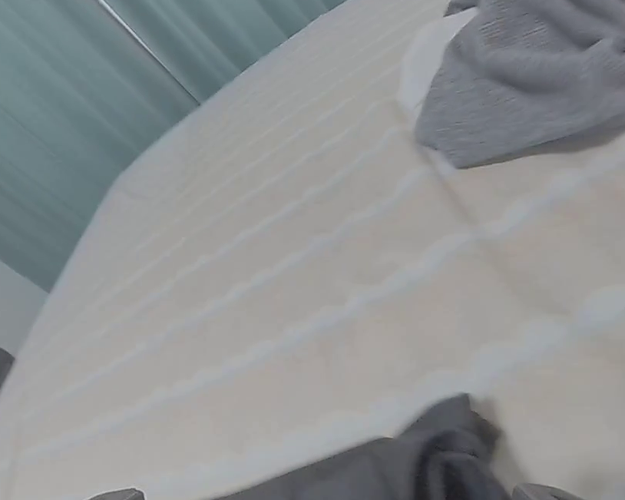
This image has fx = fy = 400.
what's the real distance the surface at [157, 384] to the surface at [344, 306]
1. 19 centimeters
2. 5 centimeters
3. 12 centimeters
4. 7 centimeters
1.
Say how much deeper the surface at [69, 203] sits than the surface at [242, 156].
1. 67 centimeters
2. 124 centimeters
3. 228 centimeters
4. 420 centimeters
2.
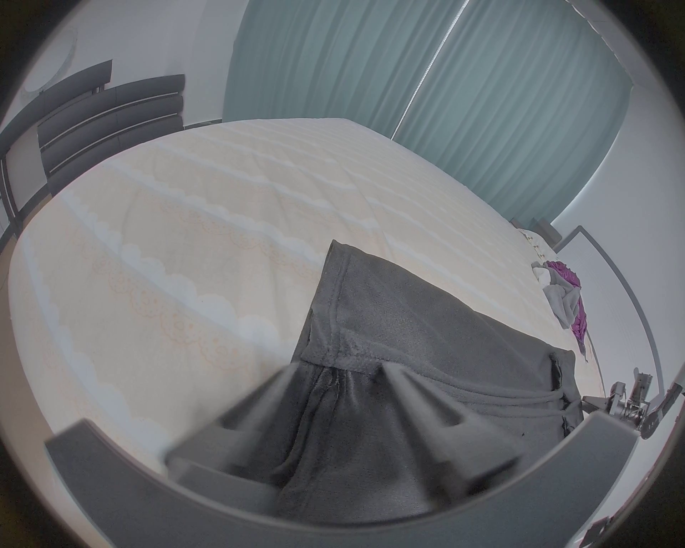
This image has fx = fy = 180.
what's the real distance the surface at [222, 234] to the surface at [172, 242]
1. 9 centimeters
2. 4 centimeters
2.
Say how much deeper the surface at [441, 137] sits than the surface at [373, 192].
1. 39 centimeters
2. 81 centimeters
2.
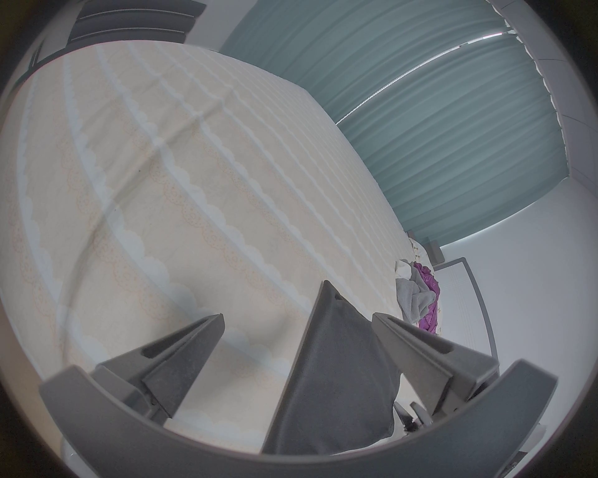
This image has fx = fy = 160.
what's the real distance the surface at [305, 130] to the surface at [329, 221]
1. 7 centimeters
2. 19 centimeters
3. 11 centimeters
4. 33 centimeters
4.
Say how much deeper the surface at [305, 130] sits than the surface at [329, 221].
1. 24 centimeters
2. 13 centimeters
2.
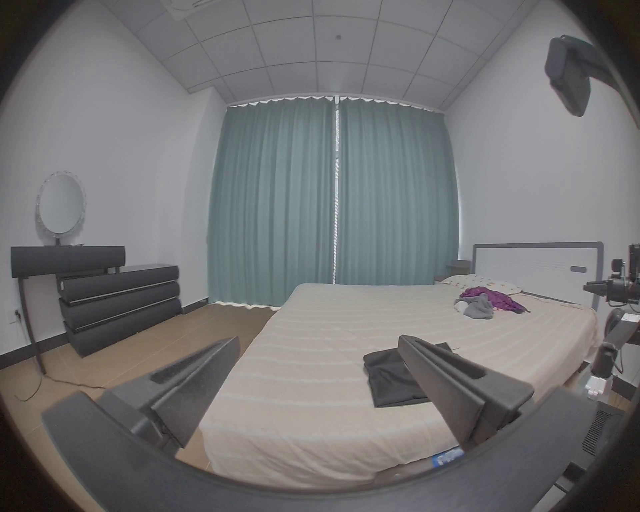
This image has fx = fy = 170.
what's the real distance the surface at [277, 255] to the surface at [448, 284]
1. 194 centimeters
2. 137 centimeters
1.
